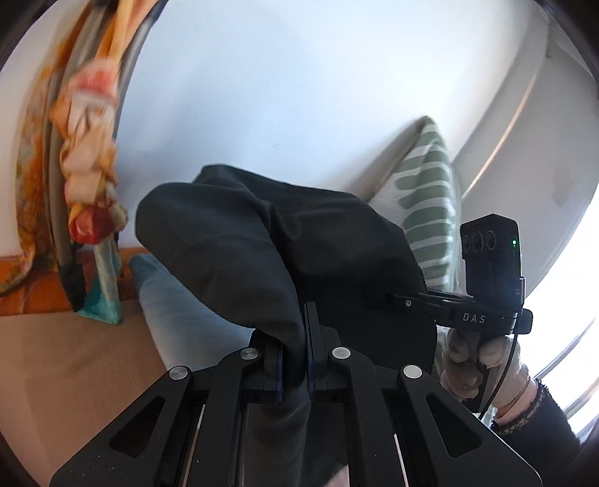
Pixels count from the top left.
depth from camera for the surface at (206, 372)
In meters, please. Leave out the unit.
0.072
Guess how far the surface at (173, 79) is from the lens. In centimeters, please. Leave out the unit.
14.4
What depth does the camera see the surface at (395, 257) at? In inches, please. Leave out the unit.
7.9
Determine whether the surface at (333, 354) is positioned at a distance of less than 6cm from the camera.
No.
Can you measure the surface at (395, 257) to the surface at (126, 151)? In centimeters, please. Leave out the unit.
28.5
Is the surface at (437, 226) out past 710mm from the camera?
No.
